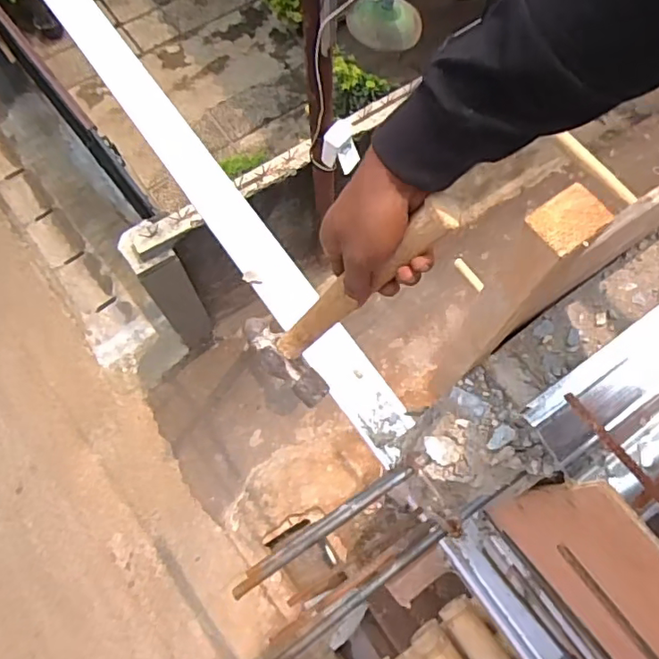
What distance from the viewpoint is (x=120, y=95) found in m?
1.023

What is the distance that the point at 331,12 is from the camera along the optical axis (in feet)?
7.508

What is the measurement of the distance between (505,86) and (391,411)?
1.835 feet

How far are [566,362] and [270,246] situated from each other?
0.524m

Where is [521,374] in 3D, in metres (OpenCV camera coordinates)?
(0.175, 0.041, 0.505)

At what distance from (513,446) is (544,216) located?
0.281 m

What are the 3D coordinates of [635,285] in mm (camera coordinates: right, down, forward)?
(301, -43, 540)

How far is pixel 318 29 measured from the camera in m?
2.420

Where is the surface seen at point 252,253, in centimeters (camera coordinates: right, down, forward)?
(-12.2, -12.1, 88.6)

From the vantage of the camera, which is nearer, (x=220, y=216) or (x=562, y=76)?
(x=562, y=76)

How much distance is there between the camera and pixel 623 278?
1.784 feet

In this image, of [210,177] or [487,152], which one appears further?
[210,177]

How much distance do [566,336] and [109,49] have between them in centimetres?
96.4

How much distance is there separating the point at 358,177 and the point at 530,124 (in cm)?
11.8

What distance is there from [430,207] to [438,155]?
4.3 centimetres

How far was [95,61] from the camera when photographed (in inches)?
40.65

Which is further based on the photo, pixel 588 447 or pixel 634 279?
pixel 634 279

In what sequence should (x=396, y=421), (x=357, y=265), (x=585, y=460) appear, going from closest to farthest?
(x=357, y=265)
(x=585, y=460)
(x=396, y=421)

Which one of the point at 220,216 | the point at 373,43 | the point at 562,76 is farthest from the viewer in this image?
the point at 373,43

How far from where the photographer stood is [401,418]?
2.659ft

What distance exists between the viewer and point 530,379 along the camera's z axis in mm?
502

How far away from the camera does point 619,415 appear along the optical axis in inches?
18.20

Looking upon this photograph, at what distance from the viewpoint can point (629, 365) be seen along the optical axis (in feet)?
1.543
